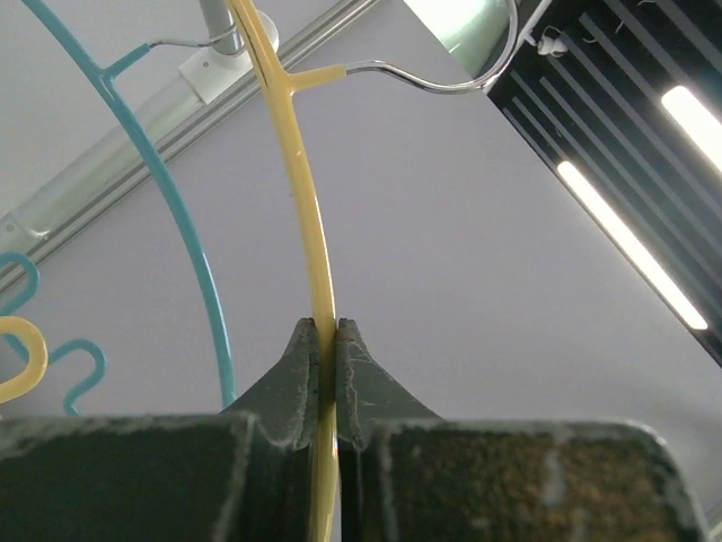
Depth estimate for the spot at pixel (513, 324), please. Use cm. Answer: Approx. 81.9 centimetres
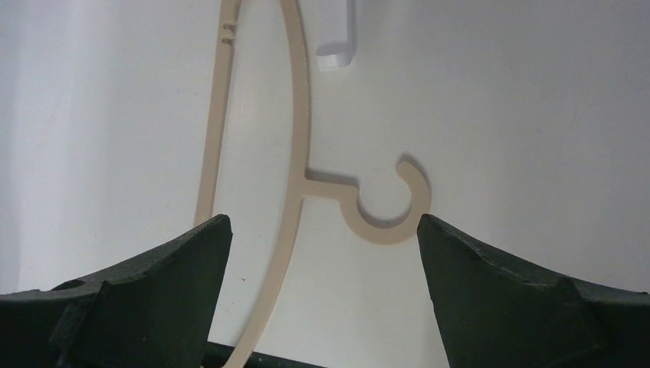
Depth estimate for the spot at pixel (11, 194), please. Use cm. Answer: Approx. 41.0 centimetres
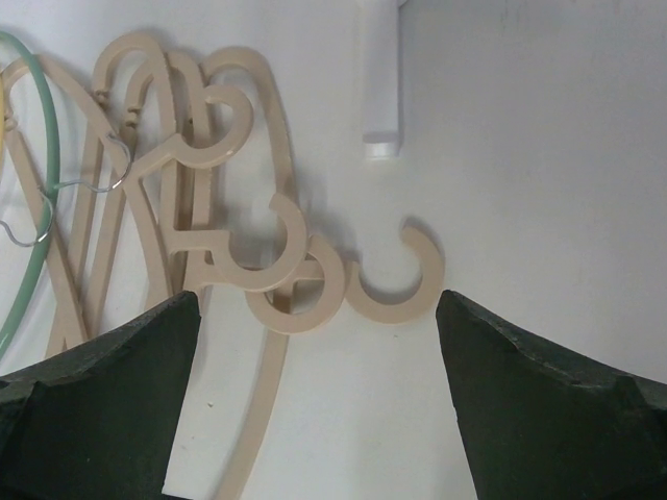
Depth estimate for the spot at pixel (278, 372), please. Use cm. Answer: Approx. 34.1 centimetres
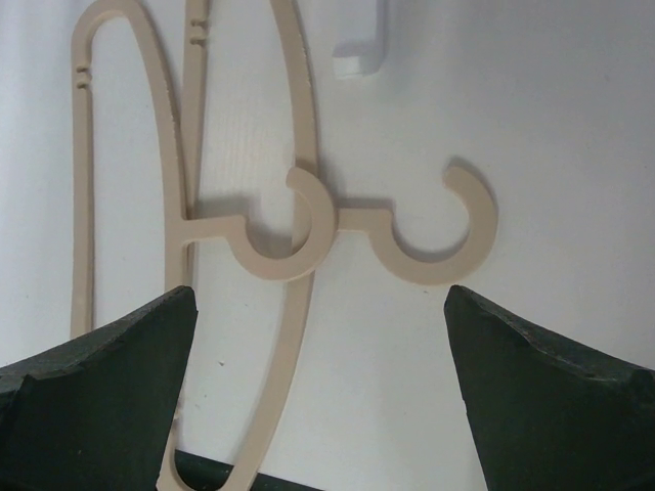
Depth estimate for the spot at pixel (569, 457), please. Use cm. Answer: Approx. 7.6 centimetres
